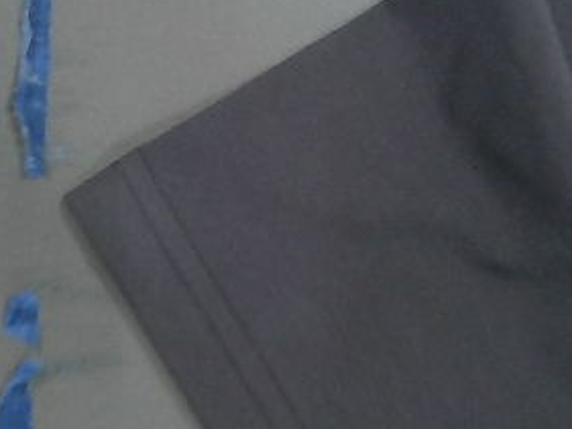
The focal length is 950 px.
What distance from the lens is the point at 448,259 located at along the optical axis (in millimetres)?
269

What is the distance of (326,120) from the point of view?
0.265 m

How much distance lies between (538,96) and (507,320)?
0.216ft

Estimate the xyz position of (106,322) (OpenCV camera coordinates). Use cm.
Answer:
(-4.6, 2.8, 24.3)

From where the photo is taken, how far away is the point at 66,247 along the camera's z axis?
24.2cm

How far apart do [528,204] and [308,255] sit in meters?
0.067

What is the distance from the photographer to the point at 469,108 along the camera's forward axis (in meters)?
0.276

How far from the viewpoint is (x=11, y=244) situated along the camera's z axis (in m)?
0.239

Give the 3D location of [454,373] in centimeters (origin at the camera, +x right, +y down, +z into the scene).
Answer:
(4.6, 4.4, 26.5)

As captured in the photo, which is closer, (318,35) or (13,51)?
(13,51)

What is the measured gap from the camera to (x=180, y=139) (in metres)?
0.252

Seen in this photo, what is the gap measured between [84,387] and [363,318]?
77 mm

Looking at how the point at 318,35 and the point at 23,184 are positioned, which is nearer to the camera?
the point at 23,184

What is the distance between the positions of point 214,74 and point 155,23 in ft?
0.069

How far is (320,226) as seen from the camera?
10.25 inches

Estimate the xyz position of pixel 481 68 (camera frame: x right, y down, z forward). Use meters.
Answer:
(0.056, -0.042, 0.278)

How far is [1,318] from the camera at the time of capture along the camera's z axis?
236mm

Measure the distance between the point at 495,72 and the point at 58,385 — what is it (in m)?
0.152

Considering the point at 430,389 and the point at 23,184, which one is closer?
the point at 23,184

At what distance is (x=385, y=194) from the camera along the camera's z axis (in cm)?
26.6

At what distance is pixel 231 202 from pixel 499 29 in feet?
0.315
